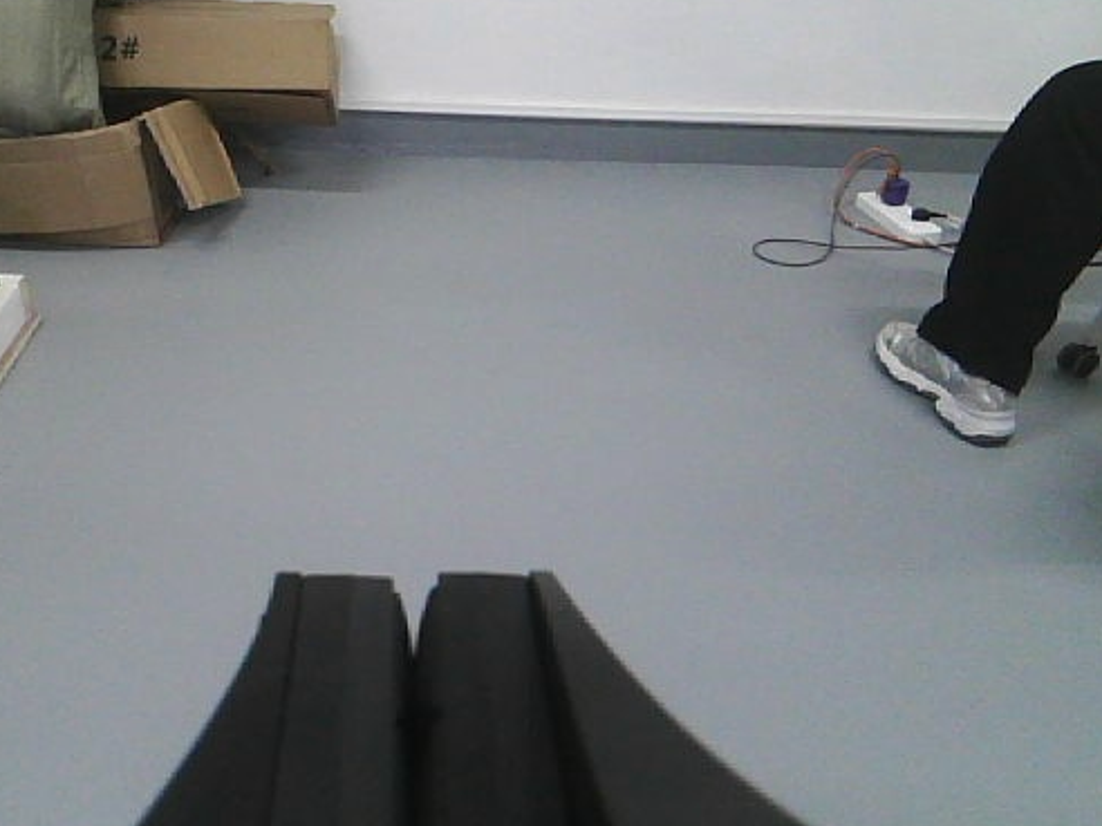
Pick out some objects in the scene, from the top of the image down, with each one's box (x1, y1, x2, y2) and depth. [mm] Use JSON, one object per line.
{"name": "white power strip", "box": [856, 190, 943, 246], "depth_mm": 2402}
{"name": "gray sneaker", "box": [874, 320, 1017, 445], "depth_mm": 1738}

